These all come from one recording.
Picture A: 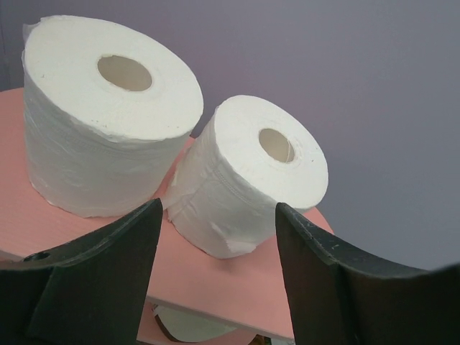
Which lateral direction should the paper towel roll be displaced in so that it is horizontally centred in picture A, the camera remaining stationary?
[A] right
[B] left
A
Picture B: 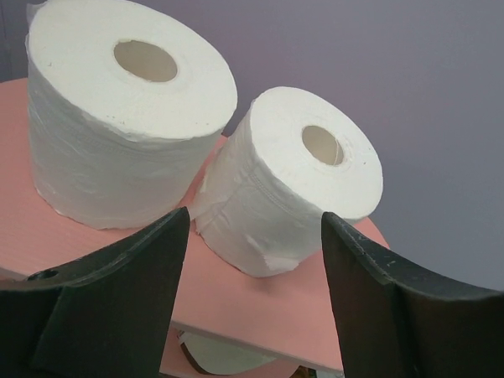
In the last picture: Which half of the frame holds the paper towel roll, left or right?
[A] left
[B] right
A
